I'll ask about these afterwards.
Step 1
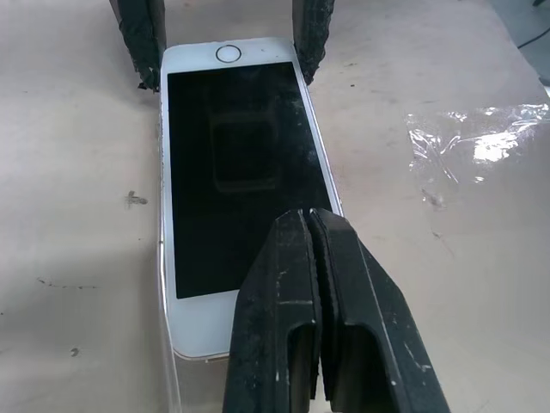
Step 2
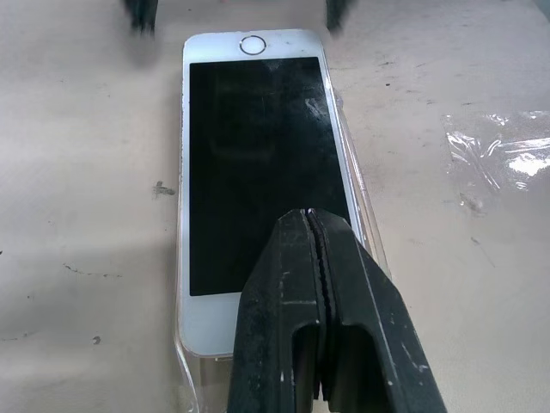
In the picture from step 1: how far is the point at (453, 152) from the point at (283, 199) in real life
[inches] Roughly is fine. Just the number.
3
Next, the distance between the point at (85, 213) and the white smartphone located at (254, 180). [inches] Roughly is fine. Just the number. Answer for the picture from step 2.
2
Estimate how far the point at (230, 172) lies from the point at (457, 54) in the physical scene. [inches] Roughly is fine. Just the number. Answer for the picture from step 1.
5
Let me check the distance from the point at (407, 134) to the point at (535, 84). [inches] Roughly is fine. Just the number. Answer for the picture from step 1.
3
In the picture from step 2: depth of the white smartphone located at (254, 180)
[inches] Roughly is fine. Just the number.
4
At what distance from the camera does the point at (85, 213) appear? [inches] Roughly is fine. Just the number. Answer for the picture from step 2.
5
